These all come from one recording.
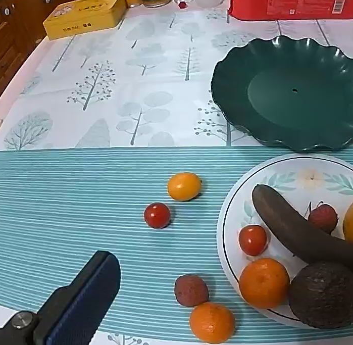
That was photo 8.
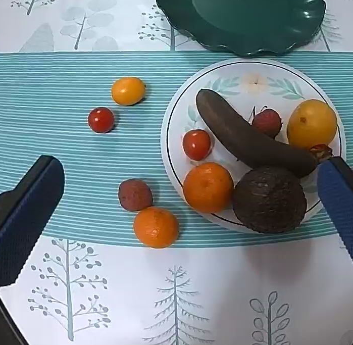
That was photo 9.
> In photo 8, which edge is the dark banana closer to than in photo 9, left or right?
Right.
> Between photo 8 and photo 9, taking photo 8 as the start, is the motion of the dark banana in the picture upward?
Yes.
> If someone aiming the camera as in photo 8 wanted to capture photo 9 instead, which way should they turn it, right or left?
Right.
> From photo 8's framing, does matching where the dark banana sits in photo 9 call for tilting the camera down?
Yes.
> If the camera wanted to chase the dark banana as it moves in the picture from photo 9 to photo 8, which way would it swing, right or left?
Right.
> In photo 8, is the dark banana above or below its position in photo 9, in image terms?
Below.
